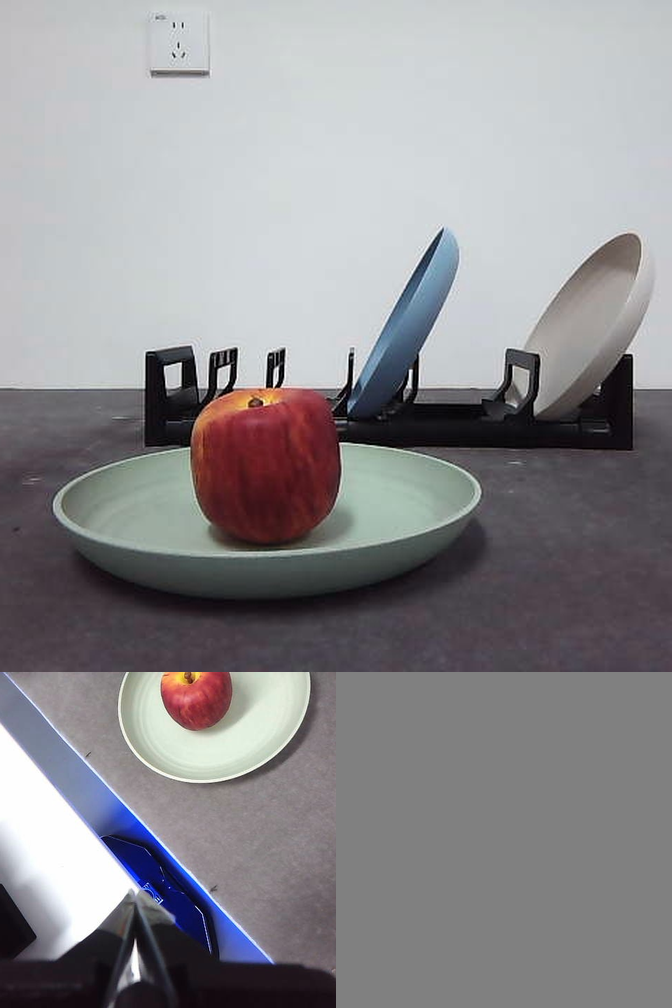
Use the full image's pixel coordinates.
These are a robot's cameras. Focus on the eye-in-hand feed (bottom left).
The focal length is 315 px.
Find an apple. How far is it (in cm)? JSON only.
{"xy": [195, 698], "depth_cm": 30.2}
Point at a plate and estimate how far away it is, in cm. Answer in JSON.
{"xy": [257, 731], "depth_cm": 34.1}
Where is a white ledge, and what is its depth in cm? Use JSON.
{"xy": [13, 848], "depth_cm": 39.5}
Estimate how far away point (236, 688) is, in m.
0.36
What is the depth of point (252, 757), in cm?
33.2
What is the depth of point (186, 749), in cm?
36.0
